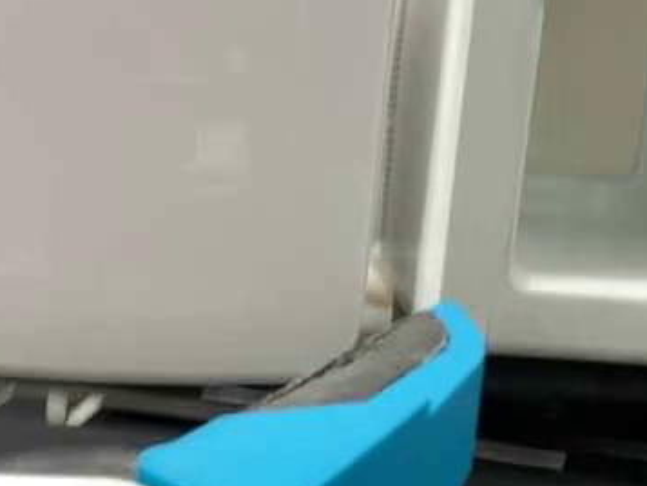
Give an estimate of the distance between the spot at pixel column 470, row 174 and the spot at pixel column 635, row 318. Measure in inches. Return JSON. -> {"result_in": 4.1}
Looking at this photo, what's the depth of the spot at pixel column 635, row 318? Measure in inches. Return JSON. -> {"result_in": 14.3}
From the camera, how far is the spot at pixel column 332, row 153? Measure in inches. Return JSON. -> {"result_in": 13.4}
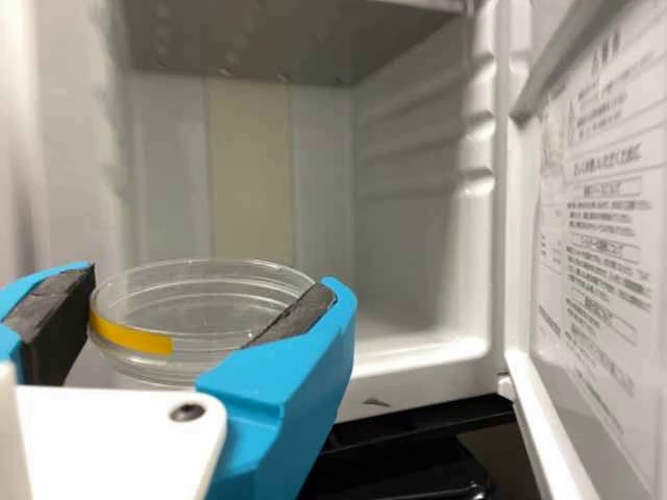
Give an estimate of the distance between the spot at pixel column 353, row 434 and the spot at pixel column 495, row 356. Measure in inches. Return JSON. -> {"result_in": 4.7}
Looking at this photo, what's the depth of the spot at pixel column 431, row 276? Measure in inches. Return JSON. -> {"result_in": 16.0}
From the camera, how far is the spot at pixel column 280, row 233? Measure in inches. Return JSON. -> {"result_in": 20.3}
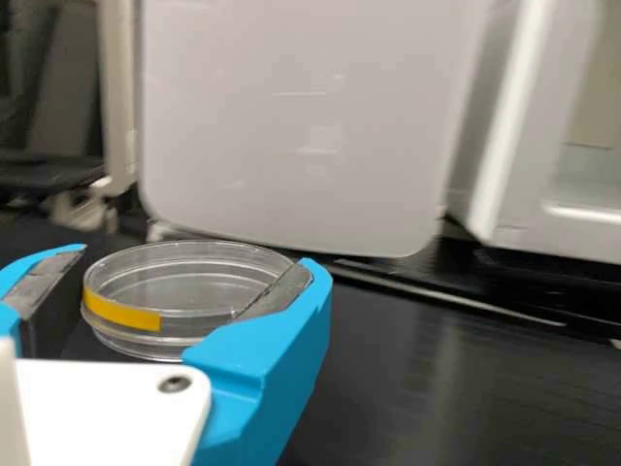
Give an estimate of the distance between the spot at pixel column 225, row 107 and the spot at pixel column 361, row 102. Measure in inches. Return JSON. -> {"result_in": 3.9}
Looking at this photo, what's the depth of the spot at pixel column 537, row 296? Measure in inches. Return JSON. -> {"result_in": 13.2}
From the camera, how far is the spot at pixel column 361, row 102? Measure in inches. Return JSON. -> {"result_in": 11.6}
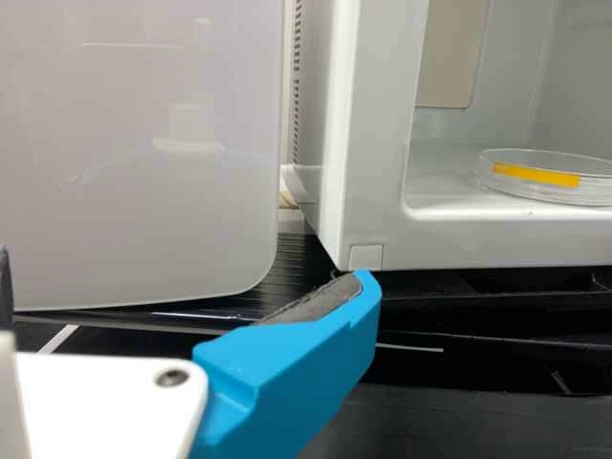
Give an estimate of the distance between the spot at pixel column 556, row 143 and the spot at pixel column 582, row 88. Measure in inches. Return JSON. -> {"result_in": 2.2}
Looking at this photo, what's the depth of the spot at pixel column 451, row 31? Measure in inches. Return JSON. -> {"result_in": 16.7}
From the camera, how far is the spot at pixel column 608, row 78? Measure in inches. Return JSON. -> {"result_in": 14.8}
